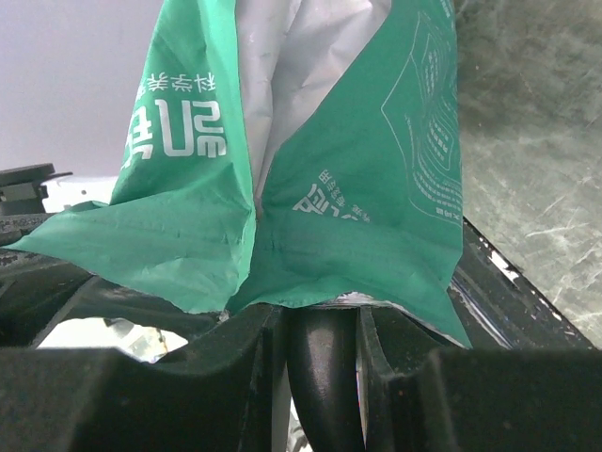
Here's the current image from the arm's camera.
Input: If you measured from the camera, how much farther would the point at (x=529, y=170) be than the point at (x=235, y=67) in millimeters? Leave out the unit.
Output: 163
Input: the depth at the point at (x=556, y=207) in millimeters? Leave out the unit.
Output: 281
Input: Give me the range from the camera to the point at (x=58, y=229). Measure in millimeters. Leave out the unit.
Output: 126
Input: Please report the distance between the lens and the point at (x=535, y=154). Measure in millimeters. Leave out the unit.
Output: 285
